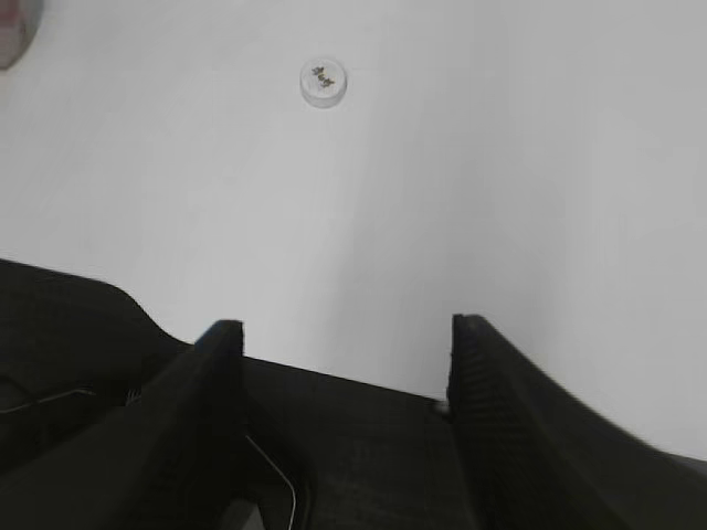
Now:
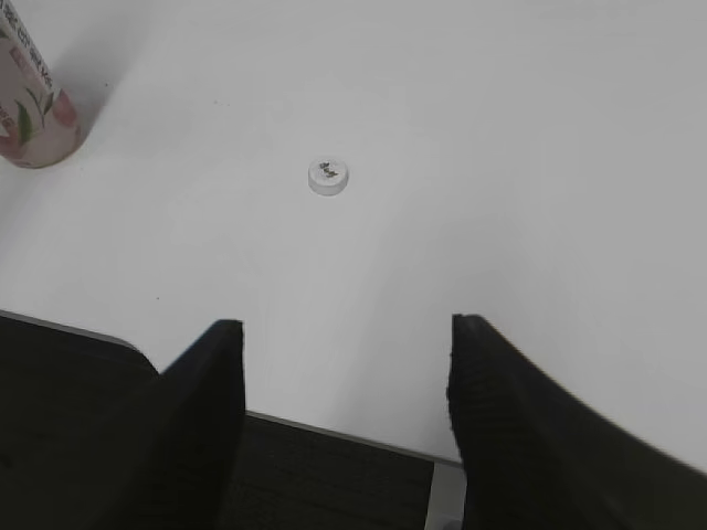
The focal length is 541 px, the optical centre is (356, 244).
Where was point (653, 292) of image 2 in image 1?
[685, 221]
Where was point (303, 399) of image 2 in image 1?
[304, 344]
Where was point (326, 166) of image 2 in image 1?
[320, 71]
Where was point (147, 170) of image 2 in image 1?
[111, 78]
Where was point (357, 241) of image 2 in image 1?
[358, 166]
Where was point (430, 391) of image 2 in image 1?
[435, 335]
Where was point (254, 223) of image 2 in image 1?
[241, 145]
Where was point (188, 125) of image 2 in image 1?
[152, 15]
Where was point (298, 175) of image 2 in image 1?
[288, 81]
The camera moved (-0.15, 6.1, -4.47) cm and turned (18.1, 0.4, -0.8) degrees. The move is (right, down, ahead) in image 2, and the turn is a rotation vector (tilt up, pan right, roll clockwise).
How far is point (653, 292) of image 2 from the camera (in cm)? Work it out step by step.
Match in image 1: (685, 221)
Lens distortion: small
Without the rotation = (685, 221) rotated by (-18.1, -0.4, 0.8) degrees = (692, 400)
Shift in y = 400 - 292 = 108 px
Pixels from centre = 400 - 244 = 156 px
Depth = (focal length * move down - pixels from centre * move ahead) / shift = (541 * 6.1 - 156 * (-4.47)) / 108 = (3300.1 - (-697.32)) / 108 = 3997.42 / 108 = 37.0 cm
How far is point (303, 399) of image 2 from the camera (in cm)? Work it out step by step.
Match in image 1: (304, 344)
Lens distortion: small
Without the rotation = (304, 344) rotated by (-18.1, -0.4, 0.8) degrees = (291, 538)
Shift in y = 538 - 399 = 139 px
Pixels from centre = 538 - 244 = 294 px
Depth = (focal length * move down - pixels from centre * move ahead) / shift = (541 * 6.1 - 294 * (-4.47)) / 139 = (3300.1 - (-1314.18)) / 139 = 4614.28 / 139 = 33.2 cm
